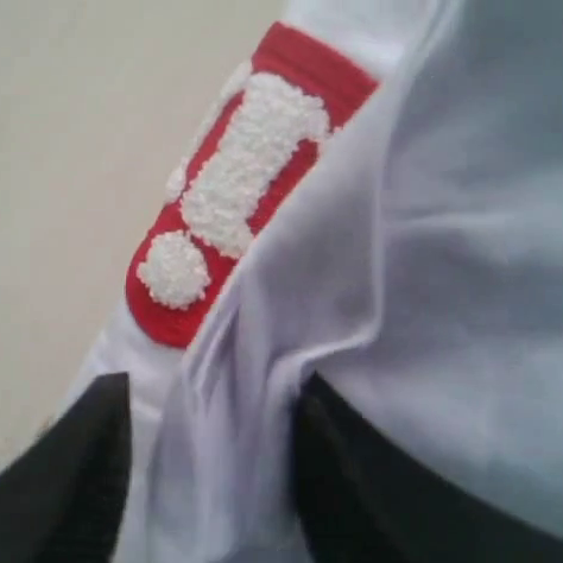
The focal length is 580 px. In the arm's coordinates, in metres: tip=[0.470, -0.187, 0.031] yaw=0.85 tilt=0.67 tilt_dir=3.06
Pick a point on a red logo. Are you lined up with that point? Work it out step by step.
Red logo: at (236, 178)
Going straight down, the gripper lands at: (289, 396)
Error right in the picture ≈ -0.003 m
Error up in the picture ≈ 0.058 m
Picture right, in the arm's axes = (cos(yaw), sin(yaw)) = (cos(0.85), sin(0.85)) = (0.660, 0.751)
Picture up, in the arm's axes = (-sin(yaw), cos(yaw)) = (-0.751, 0.660)
Move = error right × picture right + error up × picture up = -0.003 × (0.660, 0.751) + 0.058 × (-0.751, 0.660) = (-0.046, 0.036) m
New position = tip + move = (0.470, -0.187) + (-0.046, 0.036) = (0.424, -0.151) m
Distance to move = √((-0.046)² + 0.036²) = 0.058 m
Lined up (within 0.02 m)? 0.058 ≥ 0.02, so no
